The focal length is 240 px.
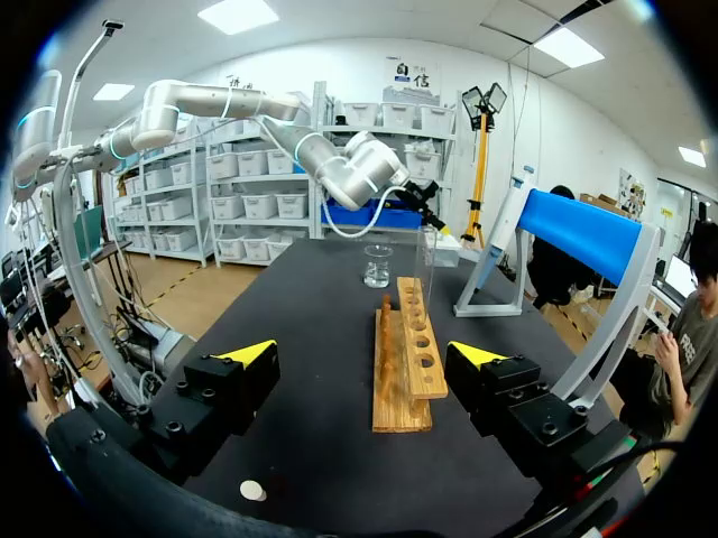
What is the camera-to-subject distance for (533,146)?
1.990 metres

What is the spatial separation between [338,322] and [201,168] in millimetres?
2674

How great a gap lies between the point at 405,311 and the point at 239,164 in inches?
87.89

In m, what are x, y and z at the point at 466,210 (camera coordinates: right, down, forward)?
(1.104, -0.567, 2.344)

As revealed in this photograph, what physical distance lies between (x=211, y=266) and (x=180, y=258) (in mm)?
741

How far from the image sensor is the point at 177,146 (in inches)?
70.92

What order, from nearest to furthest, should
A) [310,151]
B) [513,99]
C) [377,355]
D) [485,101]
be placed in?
[377,355] < [310,151] < [485,101] < [513,99]

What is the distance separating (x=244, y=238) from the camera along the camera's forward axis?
7.131ft

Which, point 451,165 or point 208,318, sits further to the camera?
point 451,165

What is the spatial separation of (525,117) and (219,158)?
3.302 m

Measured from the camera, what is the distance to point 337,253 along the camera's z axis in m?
0.734

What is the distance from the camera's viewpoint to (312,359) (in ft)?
1.080

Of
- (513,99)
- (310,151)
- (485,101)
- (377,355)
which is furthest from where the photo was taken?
(513,99)

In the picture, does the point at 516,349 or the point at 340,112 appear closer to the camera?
the point at 516,349

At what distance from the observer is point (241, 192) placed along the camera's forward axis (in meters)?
2.469

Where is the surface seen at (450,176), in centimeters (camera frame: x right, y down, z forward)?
(84.1, -83.5, 208.2)

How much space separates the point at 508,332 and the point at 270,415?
0.426m

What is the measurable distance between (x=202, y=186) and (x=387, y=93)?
220.0cm

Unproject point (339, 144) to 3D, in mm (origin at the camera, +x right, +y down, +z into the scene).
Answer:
(-234, -1146, 2078)

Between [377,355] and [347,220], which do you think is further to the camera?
[347,220]

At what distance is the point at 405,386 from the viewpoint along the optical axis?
268 millimetres

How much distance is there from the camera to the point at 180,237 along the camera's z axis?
89.43 inches

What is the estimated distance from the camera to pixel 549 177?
209.5cm
